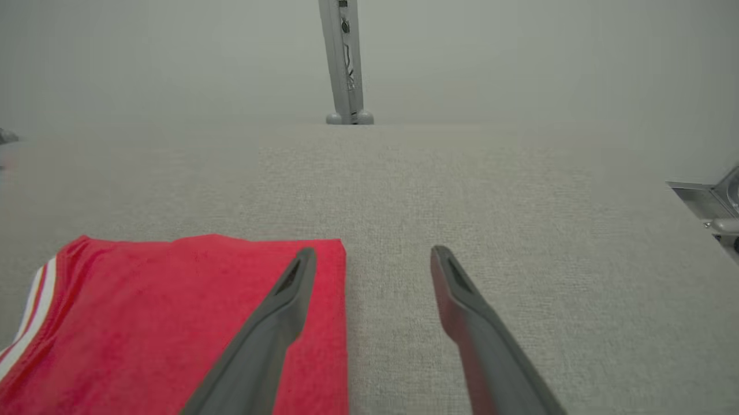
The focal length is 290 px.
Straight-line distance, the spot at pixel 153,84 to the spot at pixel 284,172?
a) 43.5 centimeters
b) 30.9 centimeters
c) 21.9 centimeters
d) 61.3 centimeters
d)

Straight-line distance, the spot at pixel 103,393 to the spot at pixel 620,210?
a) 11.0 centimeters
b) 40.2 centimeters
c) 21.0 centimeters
b)

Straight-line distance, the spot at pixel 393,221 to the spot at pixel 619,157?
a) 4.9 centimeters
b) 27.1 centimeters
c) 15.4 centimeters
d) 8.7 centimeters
b)

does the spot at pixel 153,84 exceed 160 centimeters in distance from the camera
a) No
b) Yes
a)

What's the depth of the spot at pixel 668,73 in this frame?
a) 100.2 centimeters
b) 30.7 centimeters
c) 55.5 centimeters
c)

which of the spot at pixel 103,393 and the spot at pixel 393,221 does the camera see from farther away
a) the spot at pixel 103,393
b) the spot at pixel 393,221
b)

